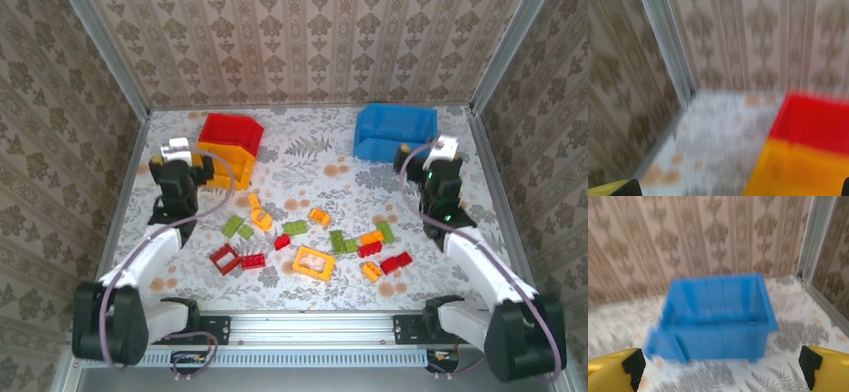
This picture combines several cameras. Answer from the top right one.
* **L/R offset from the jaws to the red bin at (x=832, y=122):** 16.4 cm right
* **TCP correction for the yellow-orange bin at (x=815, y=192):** 11.2 cm right; 16.5 cm down
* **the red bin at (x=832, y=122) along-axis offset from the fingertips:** 25.2 cm
